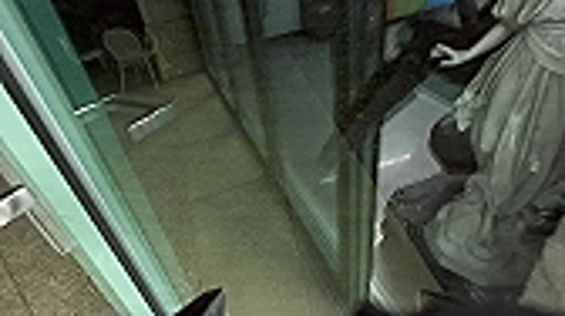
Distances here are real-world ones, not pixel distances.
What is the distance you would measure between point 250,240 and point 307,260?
0.314 metres

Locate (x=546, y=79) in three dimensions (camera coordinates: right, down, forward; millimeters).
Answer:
(767, -229, 879)

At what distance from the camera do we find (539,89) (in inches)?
35.30

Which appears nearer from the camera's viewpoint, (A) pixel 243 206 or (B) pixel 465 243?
(B) pixel 465 243

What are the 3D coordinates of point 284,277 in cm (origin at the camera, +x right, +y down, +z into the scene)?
(1.3, 61.0, 155.0)

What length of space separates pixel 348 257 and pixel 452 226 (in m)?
0.399

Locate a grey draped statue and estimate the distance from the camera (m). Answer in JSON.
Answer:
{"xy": [522, 126], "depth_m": 0.899}

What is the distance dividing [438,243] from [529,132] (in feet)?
1.679

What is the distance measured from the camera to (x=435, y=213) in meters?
1.313

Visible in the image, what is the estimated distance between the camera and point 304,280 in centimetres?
153.2

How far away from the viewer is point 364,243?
1.053m

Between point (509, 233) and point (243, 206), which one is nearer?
point (509, 233)

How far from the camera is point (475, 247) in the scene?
41.94 inches

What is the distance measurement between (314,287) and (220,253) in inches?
19.58

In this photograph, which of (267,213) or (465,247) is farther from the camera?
(267,213)

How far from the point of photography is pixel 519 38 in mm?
927

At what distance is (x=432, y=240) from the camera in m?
1.219

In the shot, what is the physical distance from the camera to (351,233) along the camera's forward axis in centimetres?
102.6
